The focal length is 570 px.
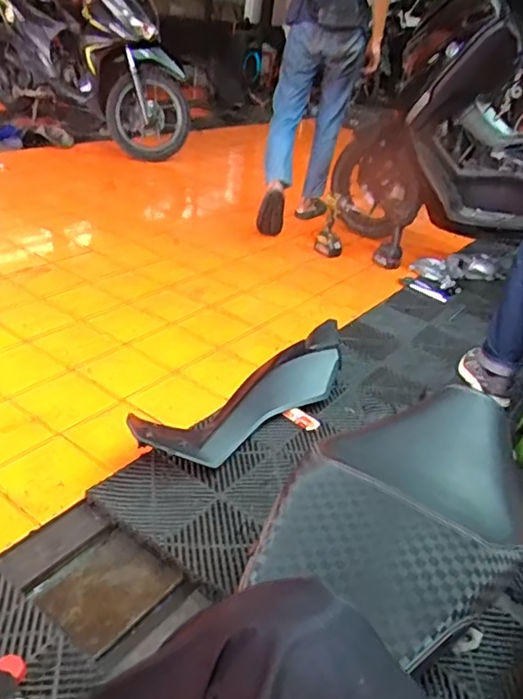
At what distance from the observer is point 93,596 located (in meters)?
0.945

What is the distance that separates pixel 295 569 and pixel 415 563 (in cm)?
13.7

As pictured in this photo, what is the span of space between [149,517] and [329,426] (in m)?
0.550

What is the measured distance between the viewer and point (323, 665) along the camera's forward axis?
1.284 ft

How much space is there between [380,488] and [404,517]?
0.168ft

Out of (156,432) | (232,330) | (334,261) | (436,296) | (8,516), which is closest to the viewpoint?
(8,516)

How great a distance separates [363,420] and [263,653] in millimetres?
1146

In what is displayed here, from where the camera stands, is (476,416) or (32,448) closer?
(476,416)

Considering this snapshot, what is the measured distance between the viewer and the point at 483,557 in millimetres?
676

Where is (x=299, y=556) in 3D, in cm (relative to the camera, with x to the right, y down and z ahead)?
(4.4, 23.9, 63.3)

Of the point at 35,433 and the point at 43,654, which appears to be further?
the point at 35,433

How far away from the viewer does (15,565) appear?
96.8cm

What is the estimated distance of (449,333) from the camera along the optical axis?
2.041 metres

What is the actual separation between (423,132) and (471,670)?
220.8cm

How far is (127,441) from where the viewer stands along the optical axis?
126.4 centimetres

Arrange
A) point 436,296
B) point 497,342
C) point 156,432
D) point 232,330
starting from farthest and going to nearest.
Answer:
point 436,296, point 232,330, point 497,342, point 156,432

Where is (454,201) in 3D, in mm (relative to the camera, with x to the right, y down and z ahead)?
(829, -627, 2547)

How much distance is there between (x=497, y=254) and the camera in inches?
97.05

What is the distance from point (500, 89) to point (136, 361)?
71.45 inches

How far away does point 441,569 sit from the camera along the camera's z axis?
631mm

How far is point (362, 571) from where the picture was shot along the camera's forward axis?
624 mm

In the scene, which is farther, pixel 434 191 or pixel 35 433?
pixel 434 191

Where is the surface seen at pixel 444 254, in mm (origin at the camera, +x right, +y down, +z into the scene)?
(874, -447, 2808)
